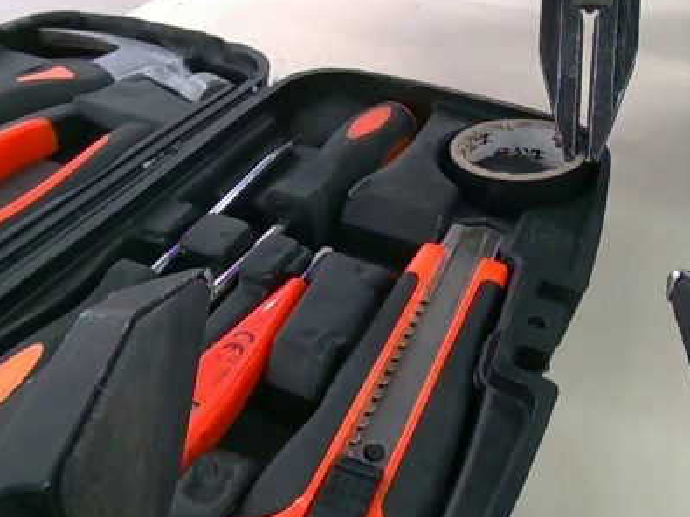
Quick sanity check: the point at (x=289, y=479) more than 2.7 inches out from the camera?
yes
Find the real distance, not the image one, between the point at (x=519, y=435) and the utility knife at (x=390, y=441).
Approximately 1.2 inches.
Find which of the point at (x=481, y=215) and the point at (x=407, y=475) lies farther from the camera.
The point at (x=481, y=215), I'd say.
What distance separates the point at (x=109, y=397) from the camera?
Roughly 2.7 inches.
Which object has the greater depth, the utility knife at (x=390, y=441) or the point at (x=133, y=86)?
That would be the point at (x=133, y=86).
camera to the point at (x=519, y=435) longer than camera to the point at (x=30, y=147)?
no
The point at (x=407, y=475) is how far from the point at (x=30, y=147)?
It comes to 7.5 inches.
